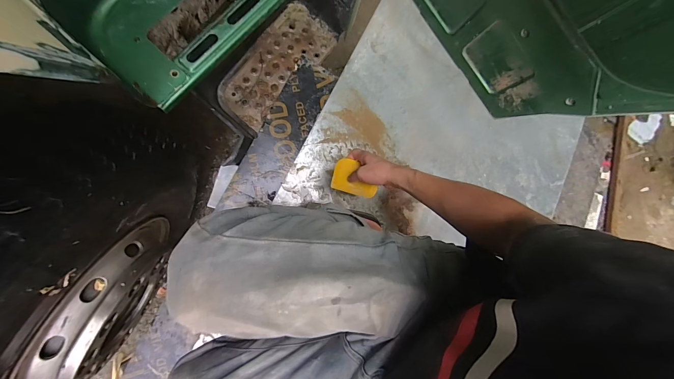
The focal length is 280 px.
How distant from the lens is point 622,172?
6.373 ft

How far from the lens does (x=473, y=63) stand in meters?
0.635

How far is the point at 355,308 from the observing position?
336mm

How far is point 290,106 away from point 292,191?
0.736 ft

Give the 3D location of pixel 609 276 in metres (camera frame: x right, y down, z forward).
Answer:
(0.158, 0.051, 0.166)

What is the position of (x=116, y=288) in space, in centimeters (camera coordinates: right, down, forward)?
(-55.5, 24.8, 71.8)

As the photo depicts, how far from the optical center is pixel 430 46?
0.858 metres

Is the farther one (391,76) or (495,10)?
(391,76)

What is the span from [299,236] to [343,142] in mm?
478

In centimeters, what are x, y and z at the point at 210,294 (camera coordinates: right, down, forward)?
(-12.6, 10.5, 28.3)

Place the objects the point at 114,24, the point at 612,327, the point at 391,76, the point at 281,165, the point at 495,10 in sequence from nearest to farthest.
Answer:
the point at 612,327, the point at 114,24, the point at 495,10, the point at 281,165, the point at 391,76

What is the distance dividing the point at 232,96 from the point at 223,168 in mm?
257

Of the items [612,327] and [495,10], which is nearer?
[612,327]

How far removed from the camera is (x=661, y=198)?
1952 mm

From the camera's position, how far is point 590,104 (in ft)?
1.586

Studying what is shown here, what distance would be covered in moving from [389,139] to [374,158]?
280 millimetres

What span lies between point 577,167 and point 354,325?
1.042m

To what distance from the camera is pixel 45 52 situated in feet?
0.829

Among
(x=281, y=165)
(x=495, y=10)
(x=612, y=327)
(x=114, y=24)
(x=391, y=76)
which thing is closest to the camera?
(x=612, y=327)

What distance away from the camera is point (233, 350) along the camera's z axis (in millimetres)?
495

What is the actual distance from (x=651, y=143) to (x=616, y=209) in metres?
0.517

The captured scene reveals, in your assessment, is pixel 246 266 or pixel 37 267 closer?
pixel 246 266

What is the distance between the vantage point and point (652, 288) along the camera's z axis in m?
0.148
